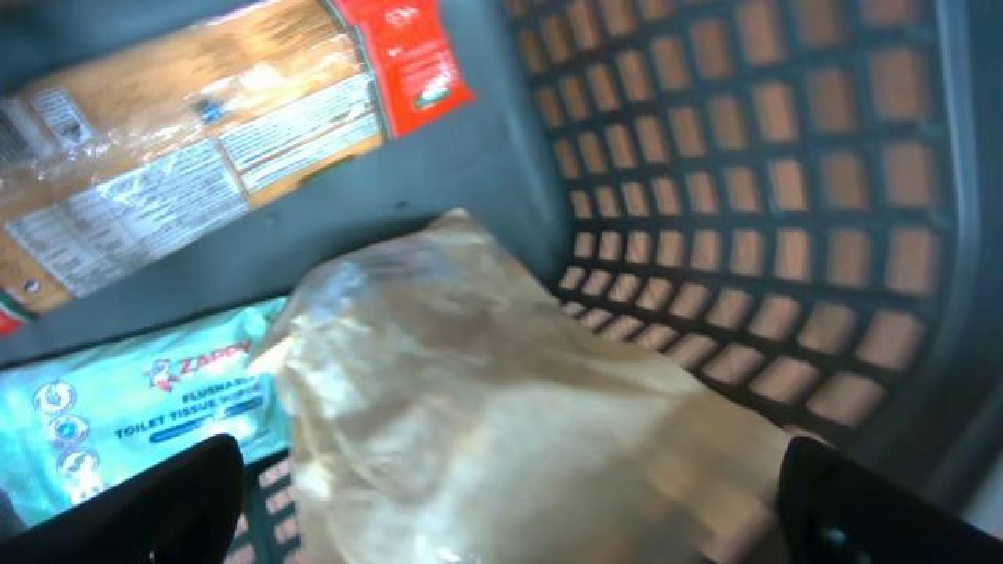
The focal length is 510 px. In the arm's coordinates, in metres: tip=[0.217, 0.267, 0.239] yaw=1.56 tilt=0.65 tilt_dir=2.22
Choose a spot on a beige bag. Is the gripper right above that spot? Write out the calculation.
Beige bag: at (510, 441)
Going straight down, the gripper lands at: (323, 335)
Offset right in the picture ≈ 0.047 m
Offset up in the picture ≈ -0.029 m
Picture right, in the arm's axes = (cos(yaw), sin(yaw)) = (cos(1.56), sin(1.56)) = (0.011, 1.000)
Picture up, in the arm's axes = (-sin(yaw), cos(yaw)) = (-1.000, 0.011)
Move = offset right × picture right + offset up × picture up = 0.047 × (0.011, 1.000) + (-0.029) × (-1.000, 0.011) = (0.030, 0.047) m
New position = tip + move = (0.217, 0.267) + (0.030, 0.047) = (0.247, 0.314) m
Length of the move = √(0.030² + 0.047²) = 0.056 m
Lined up (within 0.02 m)? 0.056 ≥ 0.02, so no
